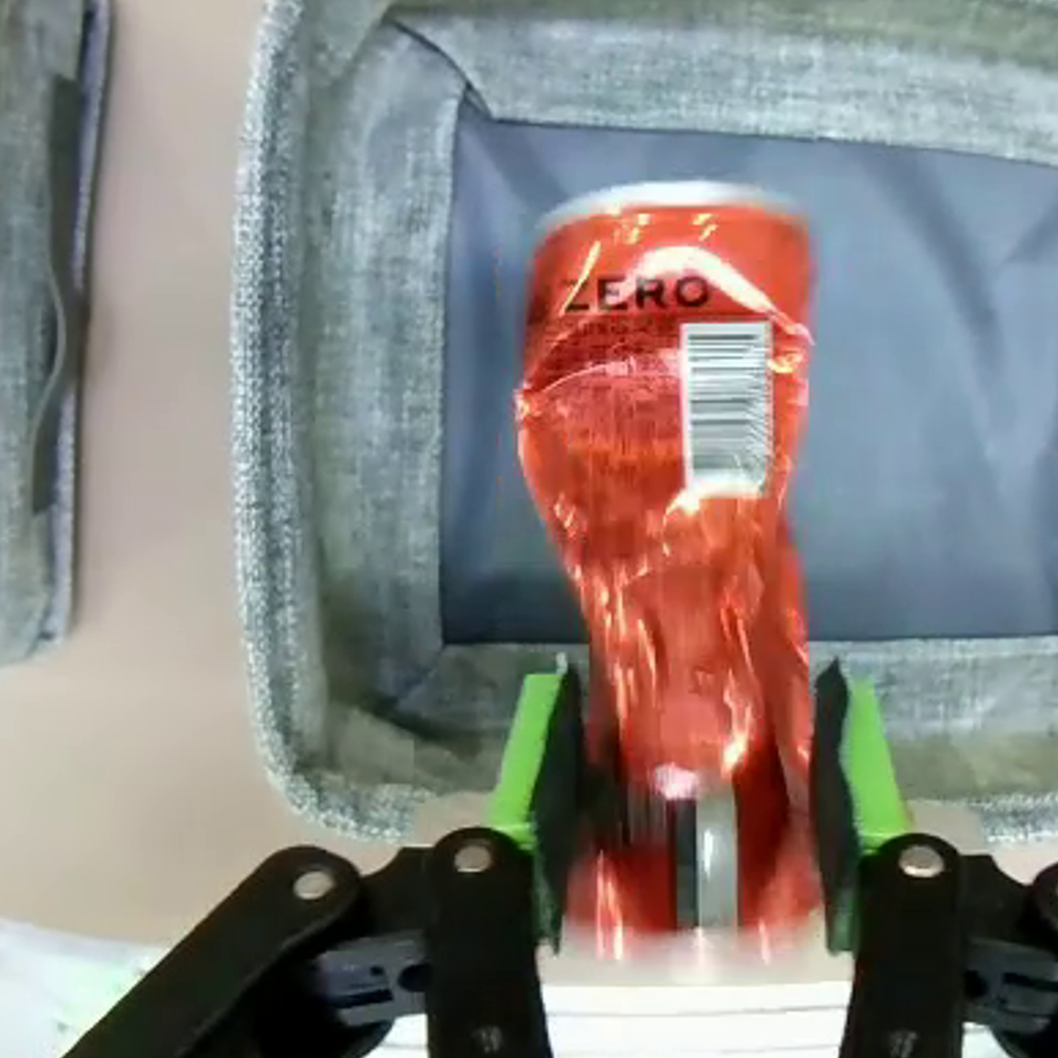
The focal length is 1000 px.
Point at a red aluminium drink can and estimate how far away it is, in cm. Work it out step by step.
Location: (667, 333)
Edge pixels: (661, 185), (668, 928)
Span in the image = sqrt((668 - 661)^2 + (928 - 185)^2) = 743 px
Physical span: about 11.0 cm
Distance from the camera = focal length * physical span / span in the image = 1000 * 11.0 / 743 = 14.8 cm
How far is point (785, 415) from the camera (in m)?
0.137
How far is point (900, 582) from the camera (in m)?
0.306
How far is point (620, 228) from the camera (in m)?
0.143
